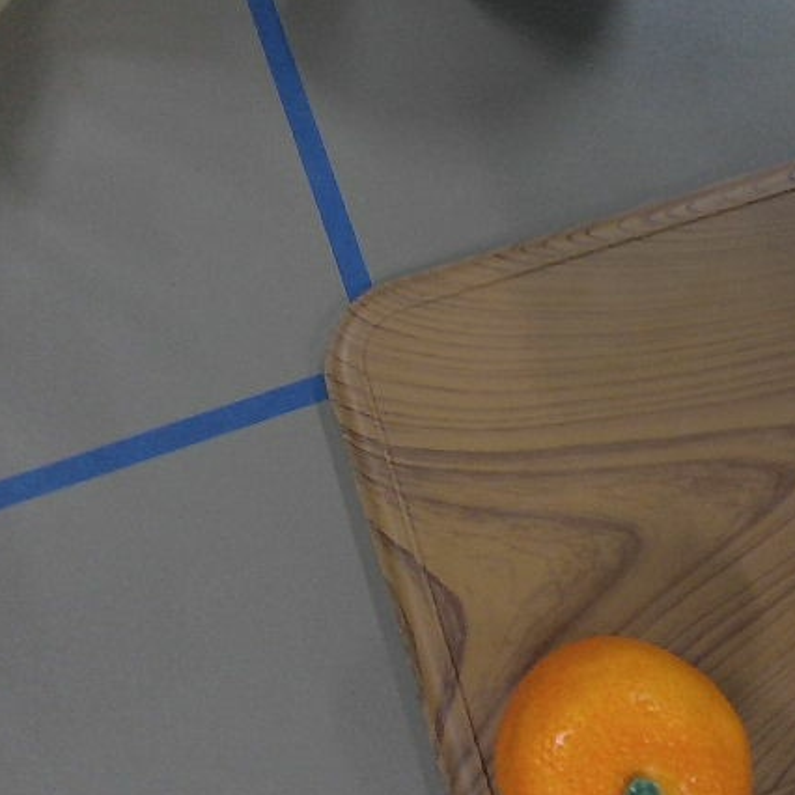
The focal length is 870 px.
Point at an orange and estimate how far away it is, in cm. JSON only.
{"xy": [611, 723], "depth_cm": 23.9}
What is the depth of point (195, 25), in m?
0.348
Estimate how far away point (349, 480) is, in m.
0.310
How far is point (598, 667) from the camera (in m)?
0.250
